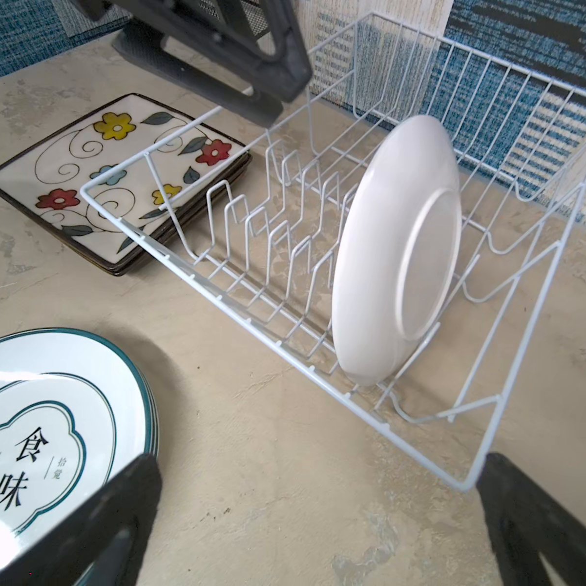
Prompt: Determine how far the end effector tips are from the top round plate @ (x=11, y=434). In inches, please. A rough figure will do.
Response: 12 inches.

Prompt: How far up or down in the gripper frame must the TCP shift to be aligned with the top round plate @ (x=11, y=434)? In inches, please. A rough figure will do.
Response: Down: 5 inches.

